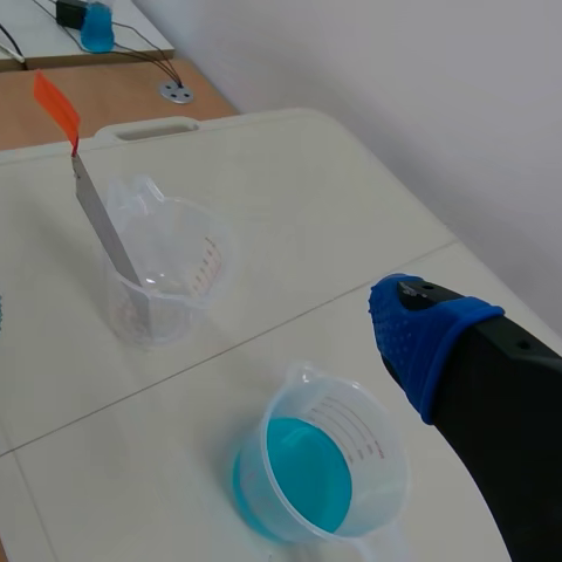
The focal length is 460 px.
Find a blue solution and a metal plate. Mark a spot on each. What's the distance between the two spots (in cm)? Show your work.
Blue solution: at (97, 35), depth ~ 93.8 cm
Metal plate: at (178, 94), depth ~ 95.9 cm
Difference in the image plane ~ 20.1 cm
Depth difference = 95.9 - 93.8 = 2.1 cm
Straight-line distance = sqrt(difference in the image plane**2 + depth difference**2) = sqrt(20.1**2 + 2.1**2) = 20.2 cm
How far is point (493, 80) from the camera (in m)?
0.594
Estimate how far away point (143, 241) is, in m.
0.354
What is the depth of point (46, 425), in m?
0.307
